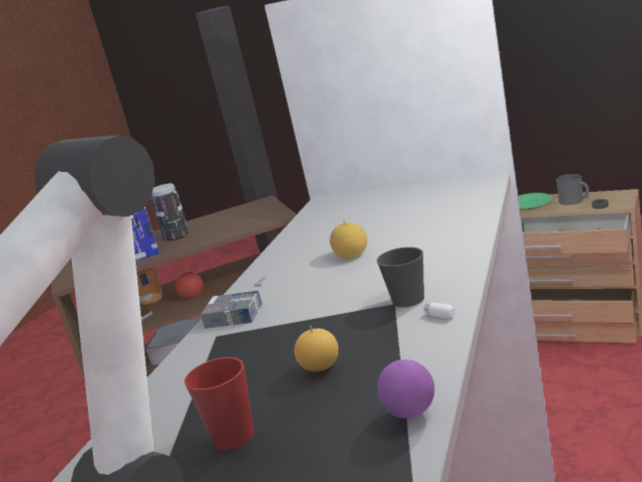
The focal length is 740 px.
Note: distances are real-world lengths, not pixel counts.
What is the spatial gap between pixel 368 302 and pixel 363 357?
190 millimetres

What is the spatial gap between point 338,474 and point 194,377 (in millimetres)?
230

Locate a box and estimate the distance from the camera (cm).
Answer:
(231,309), 127.9 cm

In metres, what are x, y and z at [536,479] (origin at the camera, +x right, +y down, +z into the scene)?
(0.613, 0.679, 2.065)

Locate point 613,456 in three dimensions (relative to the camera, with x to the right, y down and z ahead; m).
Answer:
(0.859, 0.633, 2.120)

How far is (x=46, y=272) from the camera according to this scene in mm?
620

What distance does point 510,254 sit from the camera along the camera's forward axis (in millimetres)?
1828

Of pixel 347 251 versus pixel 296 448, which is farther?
pixel 347 251

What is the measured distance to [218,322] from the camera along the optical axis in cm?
128.8

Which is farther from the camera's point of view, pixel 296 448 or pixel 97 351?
pixel 296 448

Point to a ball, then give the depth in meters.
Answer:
(406, 388), 0.870 meters

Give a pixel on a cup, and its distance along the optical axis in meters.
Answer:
(223, 401), 0.900 meters

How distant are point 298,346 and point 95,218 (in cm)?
45.4

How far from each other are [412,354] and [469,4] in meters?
0.92

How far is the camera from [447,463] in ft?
2.73

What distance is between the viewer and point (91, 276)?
67.9cm

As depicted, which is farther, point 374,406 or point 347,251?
point 347,251

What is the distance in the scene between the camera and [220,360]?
95.8 centimetres

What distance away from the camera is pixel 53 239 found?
62.5 centimetres

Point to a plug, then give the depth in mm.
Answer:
(439, 310), 1127 mm

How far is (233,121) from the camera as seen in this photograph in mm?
2286
